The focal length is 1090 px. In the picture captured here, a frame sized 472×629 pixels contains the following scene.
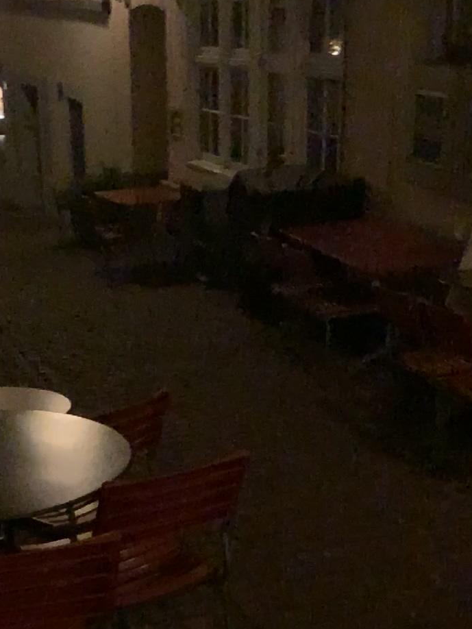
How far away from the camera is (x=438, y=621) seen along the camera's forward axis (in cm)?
332

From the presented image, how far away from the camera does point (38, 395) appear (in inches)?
122

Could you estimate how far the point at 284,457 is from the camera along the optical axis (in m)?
4.83

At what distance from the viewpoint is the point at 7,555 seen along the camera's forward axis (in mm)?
2010

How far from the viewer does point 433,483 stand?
4.47m

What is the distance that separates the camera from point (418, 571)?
12.1 feet

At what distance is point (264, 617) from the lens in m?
3.36

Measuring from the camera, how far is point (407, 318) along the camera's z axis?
4.63m
